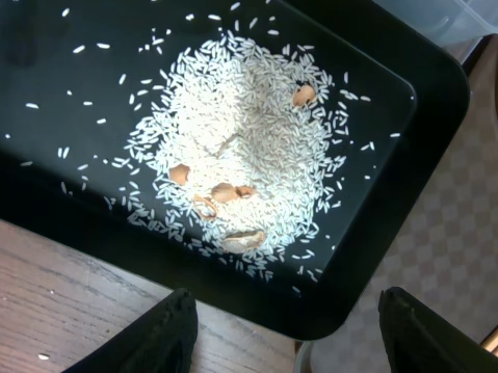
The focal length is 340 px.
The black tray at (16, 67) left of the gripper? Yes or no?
yes

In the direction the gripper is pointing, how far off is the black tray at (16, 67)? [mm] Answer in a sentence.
Projected onto the approach axis, the distance from the fingertips to the black tray at (16, 67) comes to 128mm.

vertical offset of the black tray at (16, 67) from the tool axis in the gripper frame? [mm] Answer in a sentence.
In the gripper's own frame, the vertical correction needed to align with the black tray at (16, 67) is 50mm up.

